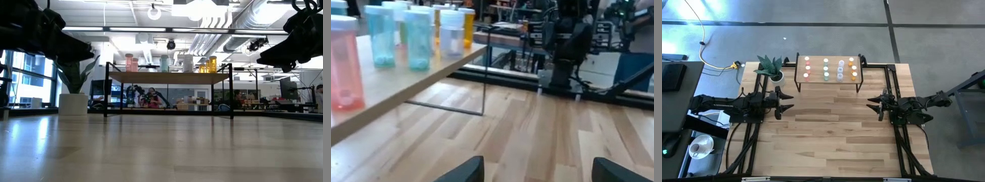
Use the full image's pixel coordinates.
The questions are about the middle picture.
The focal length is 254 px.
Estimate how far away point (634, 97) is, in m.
0.733
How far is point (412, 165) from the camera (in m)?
0.365
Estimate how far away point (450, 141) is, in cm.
43.6
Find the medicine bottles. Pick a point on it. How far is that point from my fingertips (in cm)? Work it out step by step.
Where the fingertips would meet: at (543, 169), depth ≈ 11.0 cm
Medicine bottles: at (338, 60), depth ≈ 17.2 cm
Forward = object depth - fingertip depth = 17.2 - 11.0 = 6.2 cm
Right of the fingertips ≈ -13.5 cm
Down from the fingertips ≈ -6.3 cm
Straight-line distance = √(forward² + right² + down²) = √(6.2² + (-13.5)² + (-6.3)²) = 16.1 cm
